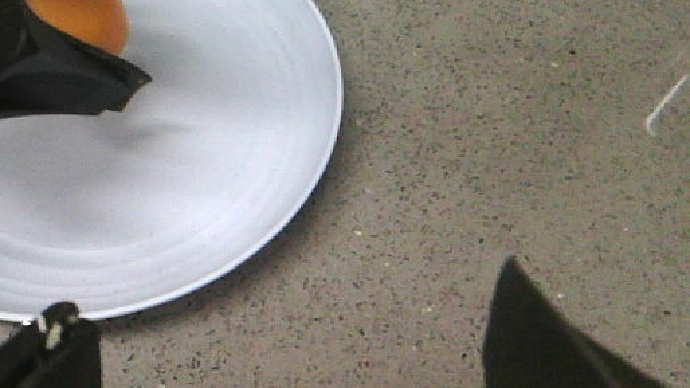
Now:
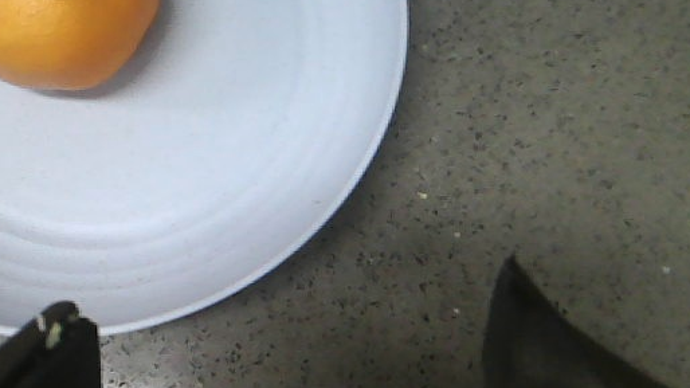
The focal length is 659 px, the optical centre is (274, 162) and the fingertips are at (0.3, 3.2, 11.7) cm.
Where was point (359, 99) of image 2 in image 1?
[305, 151]
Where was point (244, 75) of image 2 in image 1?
[212, 136]
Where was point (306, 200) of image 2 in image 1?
[261, 226]
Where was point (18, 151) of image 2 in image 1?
[15, 189]
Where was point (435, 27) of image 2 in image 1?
[367, 108]
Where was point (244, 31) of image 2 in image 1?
[213, 104]
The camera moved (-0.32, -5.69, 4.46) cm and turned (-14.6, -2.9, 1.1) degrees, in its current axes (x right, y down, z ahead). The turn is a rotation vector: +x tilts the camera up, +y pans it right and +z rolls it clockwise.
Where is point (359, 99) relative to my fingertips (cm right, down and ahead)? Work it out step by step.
Match in image 1: (305, 151)
Lens distortion: small
With the camera's turn undone = (305, 151) rotated by (14.6, 2.9, -1.1) degrees = (339, -23)
Disparity in y = -23 − 99 = -122 px
Pixels from centre = -23 − 162 = -185 px
Depth = (focal length × move down − pixels from centre × move ahead) / disparity = (659 × (-5.69) − (-185) × 4.46) / (-122) = (-3749.71 − (-825.1)) / (-122) = -2924.61 / (-122) = 24.0 cm
Right of the camera = (x − centre x) × depth / focal length = (359 − 274) × 24.0 / 659 = 3.1 cm
Down from the camera = (y − centre y) × depth / focal length = (99 − 162) × 24.0 / 659 = -2.3 cm
From the fingertips = (right, down, depth) − fingertips = (3.1, -2.3, 24.0) − (0.3, 3.2, 11.7) = (2.8, -5.5, 12.3) cm
Would closing now pinch that exact spot? no
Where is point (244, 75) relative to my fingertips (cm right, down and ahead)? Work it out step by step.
Match in image 1: (212, 136)
Lens distortion: small
With the camera's turn undone = (212, 136) rotated by (14.6, 2.9, -1.1) degrees = (242, -36)
Disparity in y = -36 − 75 = -111 px
Pixels from centre = -36 − 162 = -198 px
Depth = (focal length × move down − pixels from centre × move ahead) / disparity = (659 × (-5.69) − (-198) × 4.46) / (-111) = (-3749.71 − (-883.08)) / (-111) = -2866.63 / (-111) = 25.8 cm
Right of the camera = (x − centre x) × depth / focal length = (244 − 274) × 25.8 / 659 = -1.2 cm
Down from the camera = (y − centre y) × depth / focal length = (75 − 162) × 25.8 / 659 = -3.4 cm
From the fingertips = (right, down, depth) − fingertips = (-1.2, -3.4, 25.8) − (0.3, 3.2, 11.7) = (-1.5, -6.6, 14.1) cm
Would closing now pinch that exact spot? no
